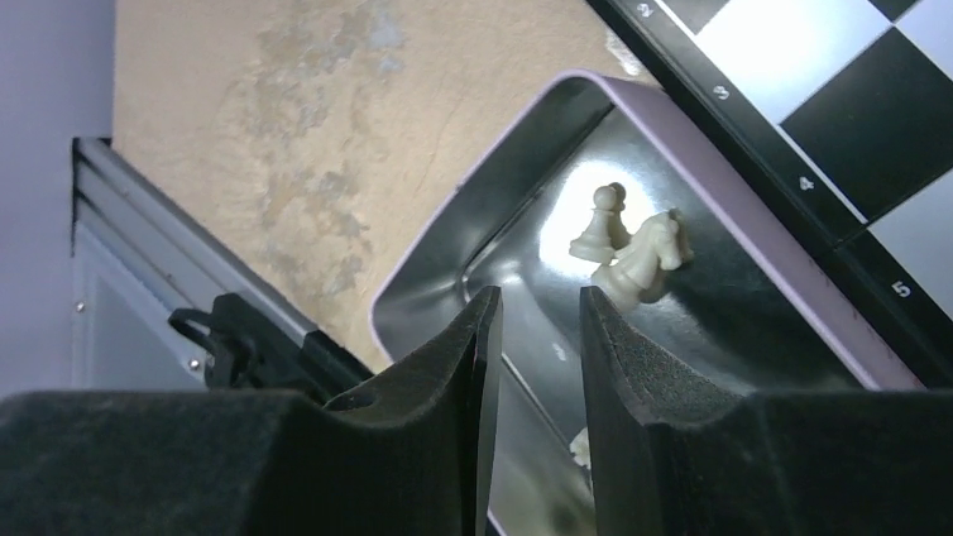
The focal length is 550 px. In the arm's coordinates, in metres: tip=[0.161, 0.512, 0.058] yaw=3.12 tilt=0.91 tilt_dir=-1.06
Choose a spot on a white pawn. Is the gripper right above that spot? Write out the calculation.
White pawn: pixel (593, 245)
Going straight down, the gripper lands at: (597, 276)
Offset right in the picture ≈ -0.002 m
Offset up in the picture ≈ 0.010 m
Picture right, in the arm's axes = (cos(yaw), sin(yaw)) = (cos(3.12), sin(3.12)) = (-1.000, 0.022)
Picture up, in the arm's axes = (-sin(yaw), cos(yaw)) = (-0.022, -1.000)
Move = offset right × picture right + offset up × picture up = -0.002 × (-1.000, 0.022) + 0.010 × (-0.022, -1.000) = (0.002, -0.010) m
Target = tip + move = (0.161, 0.512) + (0.002, -0.010) = (0.163, 0.502) m
Distance to move = √(0.002² + (-0.010)²) = 0.010 m
Lined up (within 0.02 m)? 0.010 < 0.02, so yes
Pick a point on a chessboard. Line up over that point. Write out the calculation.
Chessboard: pixel (857, 52)
Going straight down, the gripper lands at: (597, 276)
Offset right in the picture ≈ 0.070 m
Offset up in the picture ≈ 0.062 m
Picture right, in the arm's axes = (cos(yaw), sin(yaw)) = (cos(3.12), sin(3.12)) = (-1.000, 0.022)
Picture up, in the arm's axes = (-sin(yaw), cos(yaw)) = (-0.022, -1.000)
Move = offset right × picture right + offset up × picture up = 0.070 × (-1.000, 0.022) + 0.062 × (-0.022, -1.000) = (-0.071, -0.060) m
Target = tip + move = (0.161, 0.512) + (-0.071, -0.060) = (0.090, 0.452) m
Distance to move = √((-0.071)² + (-0.060)²) = 0.093 m
Already lined up (within 0.02 m)? 0.093 ≥ 0.02, so no
